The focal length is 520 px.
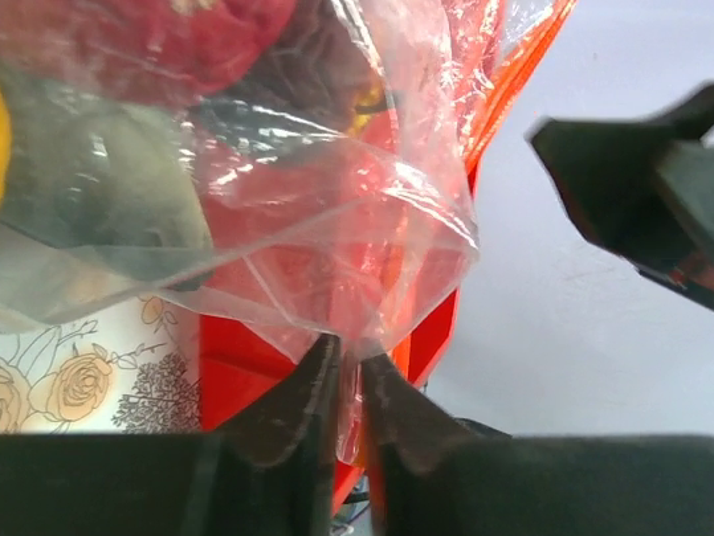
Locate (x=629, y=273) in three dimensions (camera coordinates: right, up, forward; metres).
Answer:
(0.372, -0.007, 0.706)

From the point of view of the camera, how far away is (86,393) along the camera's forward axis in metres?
0.20

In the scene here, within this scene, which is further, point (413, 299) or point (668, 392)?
point (668, 392)

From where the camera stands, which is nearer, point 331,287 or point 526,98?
point 331,287

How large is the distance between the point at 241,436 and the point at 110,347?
150 millimetres

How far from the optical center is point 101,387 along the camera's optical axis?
20.1cm

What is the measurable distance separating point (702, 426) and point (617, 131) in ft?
2.07

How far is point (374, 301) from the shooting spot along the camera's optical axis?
0.14 metres

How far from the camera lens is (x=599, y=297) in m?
0.72

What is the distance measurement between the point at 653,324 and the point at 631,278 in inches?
2.74

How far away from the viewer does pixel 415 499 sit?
0.147 ft

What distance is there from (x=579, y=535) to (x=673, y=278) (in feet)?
0.80

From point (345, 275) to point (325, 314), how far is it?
0.01 meters

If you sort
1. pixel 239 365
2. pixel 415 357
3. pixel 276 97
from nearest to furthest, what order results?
pixel 276 97 < pixel 239 365 < pixel 415 357

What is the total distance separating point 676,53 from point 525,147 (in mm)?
212

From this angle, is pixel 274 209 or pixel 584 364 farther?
pixel 584 364

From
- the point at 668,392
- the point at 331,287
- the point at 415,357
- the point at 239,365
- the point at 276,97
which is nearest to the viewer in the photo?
the point at 276,97

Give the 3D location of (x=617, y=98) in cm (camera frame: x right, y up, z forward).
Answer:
(34.7, 22.5, 69.4)

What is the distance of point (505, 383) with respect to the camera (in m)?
0.78

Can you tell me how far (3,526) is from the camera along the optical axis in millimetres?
29

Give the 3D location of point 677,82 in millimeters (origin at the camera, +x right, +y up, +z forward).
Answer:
(412, 238, 670)

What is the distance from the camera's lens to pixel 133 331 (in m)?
0.21

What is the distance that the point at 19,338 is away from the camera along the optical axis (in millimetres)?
165
